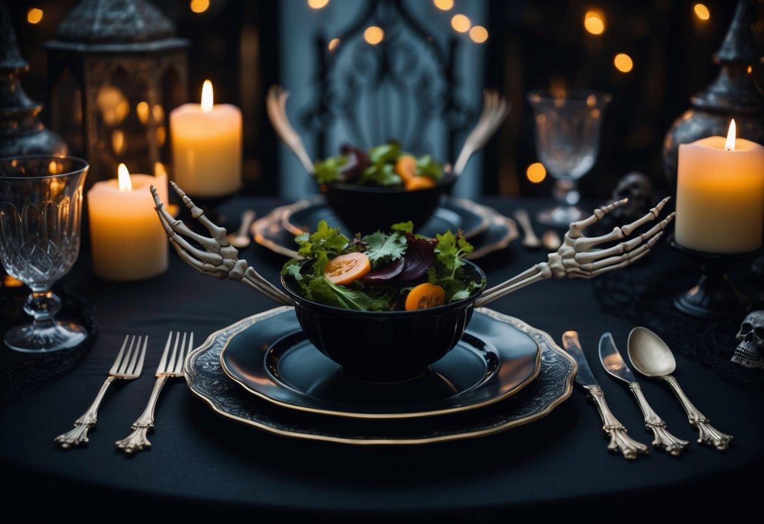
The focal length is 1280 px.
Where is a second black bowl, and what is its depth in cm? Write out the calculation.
Position in the image: (384, 204)
Opposite edges: (330, 207), (450, 192)
Span in pixels = √((450 - 330)² + (207 - 192)²) = 121 px
True span ≈ 13.3 cm
Distance from the camera = focal length × true span / span in pixels = 1280 × 13.3 / 121 = 140.7 cm
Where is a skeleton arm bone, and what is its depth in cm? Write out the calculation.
Position in the image: (583, 254)
Opposite edges: (474, 302), (673, 215)
Span in pixels = √((673 - 474)² + (302 - 215)²) = 217 px
True span ≈ 18.7 cm
Distance from the camera = focal length × true span / span in pixels = 1280 × 18.7 / 217 = 110.3 cm
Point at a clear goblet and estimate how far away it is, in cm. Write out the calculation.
Position in the image: (567, 144)
Opposite edges: (562, 227), (572, 89)
Span in pixels = √((572 - 562)² + (227 - 89)²) = 138 px
True span ≈ 17.3 cm
Distance from the camera = focal length × true span / span in pixels = 1280 × 17.3 / 138 = 160.5 cm
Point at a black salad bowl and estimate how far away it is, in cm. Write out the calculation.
Position in the image: (385, 334)
Opposite edges: (305, 336), (465, 329)
Span in pixels = √((465 - 305)² + (336 - 329)²) = 160 px
True span ≈ 13.0 cm
Distance from the camera = focal length × true span / span in pixels = 1280 × 13.0 / 160 = 104.0 cm
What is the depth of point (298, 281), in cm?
108.3
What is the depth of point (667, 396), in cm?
109.1
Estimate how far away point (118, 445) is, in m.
0.995
